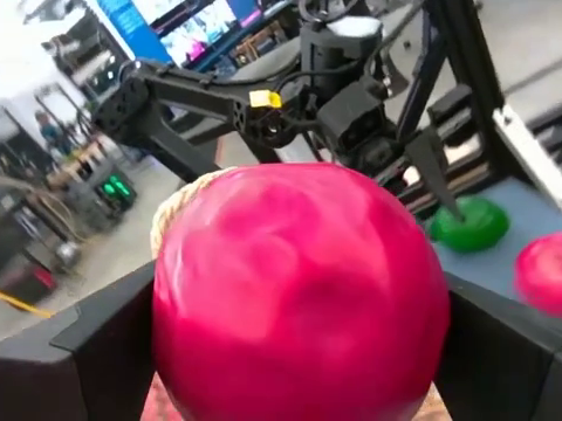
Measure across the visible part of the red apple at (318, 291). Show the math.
True size ≈ 6.1 cm
Edge pixels: (153, 291), (447, 291)
Apparent size = 447 - 153 = 294 px
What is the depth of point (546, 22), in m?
2.708
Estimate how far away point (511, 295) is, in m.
0.406
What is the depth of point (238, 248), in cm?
7.2
